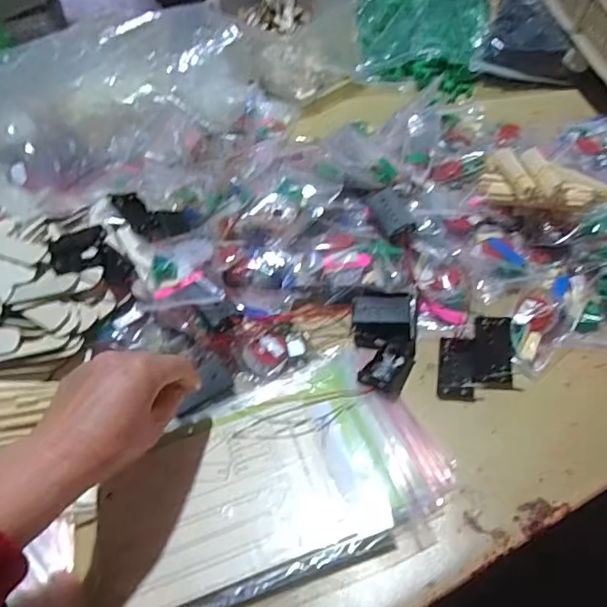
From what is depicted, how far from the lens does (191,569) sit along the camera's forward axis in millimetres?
362

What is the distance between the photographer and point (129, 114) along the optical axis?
2.546 ft

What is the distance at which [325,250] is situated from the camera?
548 millimetres

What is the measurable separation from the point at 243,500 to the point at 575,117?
26.50 inches

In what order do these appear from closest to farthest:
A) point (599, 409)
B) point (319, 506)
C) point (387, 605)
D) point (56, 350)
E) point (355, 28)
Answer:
point (387, 605)
point (319, 506)
point (599, 409)
point (56, 350)
point (355, 28)

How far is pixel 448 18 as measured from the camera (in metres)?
0.882

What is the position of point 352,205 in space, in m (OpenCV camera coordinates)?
(0.055, -0.106, 0.585)

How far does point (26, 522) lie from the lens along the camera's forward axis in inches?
11.55

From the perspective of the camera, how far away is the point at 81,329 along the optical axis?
519 mm

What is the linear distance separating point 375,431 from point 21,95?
0.678 meters

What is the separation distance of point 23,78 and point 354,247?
543mm

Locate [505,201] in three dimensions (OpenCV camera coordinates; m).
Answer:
(0.214, -0.107, 0.560)

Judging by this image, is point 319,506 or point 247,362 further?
point 247,362

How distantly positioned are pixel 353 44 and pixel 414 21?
0.348ft

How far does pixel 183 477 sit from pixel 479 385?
259mm

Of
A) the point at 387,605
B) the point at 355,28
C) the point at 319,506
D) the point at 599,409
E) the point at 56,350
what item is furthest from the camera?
the point at 355,28

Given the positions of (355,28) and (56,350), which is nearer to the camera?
(56,350)

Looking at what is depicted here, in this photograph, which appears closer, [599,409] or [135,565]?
[135,565]

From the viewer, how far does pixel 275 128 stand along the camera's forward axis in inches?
32.23

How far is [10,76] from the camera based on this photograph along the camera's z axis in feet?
2.481

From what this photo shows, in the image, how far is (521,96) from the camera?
812 mm

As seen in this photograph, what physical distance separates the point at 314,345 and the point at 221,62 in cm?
56.1

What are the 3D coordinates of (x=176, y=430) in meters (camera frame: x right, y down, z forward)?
(-0.107, 0.108, 0.448)
